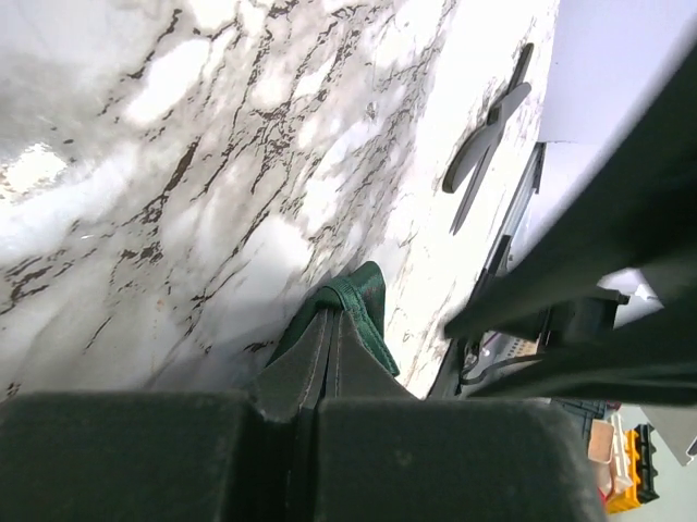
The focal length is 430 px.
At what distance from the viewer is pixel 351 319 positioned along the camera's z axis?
133 millimetres

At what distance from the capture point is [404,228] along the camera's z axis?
0.214m

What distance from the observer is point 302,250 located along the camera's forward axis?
13.6cm

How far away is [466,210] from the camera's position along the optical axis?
0.319 metres

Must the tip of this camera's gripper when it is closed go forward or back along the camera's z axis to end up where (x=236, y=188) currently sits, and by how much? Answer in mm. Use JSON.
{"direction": "back", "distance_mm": 46}

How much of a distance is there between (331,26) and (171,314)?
0.296ft

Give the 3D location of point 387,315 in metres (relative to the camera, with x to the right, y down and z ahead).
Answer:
(0.019, 0.026, 0.224)

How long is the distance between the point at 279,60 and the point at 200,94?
27 mm

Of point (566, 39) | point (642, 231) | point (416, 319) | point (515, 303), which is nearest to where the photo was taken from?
point (642, 231)

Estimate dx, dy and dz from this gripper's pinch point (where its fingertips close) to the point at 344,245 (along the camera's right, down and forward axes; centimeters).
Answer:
(0.4, -2.7, 1.1)

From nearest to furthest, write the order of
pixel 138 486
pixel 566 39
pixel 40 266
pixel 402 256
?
pixel 138 486 < pixel 40 266 < pixel 402 256 < pixel 566 39

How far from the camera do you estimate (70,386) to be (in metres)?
0.077

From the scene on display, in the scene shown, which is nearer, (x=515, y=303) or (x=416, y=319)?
(x=515, y=303)

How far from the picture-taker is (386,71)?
156 millimetres

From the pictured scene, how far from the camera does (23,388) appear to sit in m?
0.070

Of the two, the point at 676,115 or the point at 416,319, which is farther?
the point at 416,319

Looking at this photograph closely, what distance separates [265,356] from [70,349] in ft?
0.205

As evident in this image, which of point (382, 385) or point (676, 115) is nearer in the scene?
point (382, 385)

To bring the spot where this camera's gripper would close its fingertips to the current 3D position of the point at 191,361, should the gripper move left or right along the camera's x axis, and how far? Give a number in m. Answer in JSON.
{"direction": "left", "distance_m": 0.033}

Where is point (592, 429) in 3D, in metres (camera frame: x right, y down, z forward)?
(1.312, 0.886, 2.293)

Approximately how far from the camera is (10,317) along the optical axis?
0.215ft

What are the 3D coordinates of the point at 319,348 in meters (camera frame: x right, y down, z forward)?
(-0.008, 0.020, 0.105)

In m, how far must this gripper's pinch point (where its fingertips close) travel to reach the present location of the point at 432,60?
0.129

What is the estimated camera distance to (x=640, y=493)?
6.687 ft

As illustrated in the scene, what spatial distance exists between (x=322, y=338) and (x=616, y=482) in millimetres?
2588

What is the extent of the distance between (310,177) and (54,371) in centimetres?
8.3

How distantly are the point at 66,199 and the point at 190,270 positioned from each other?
0.031m
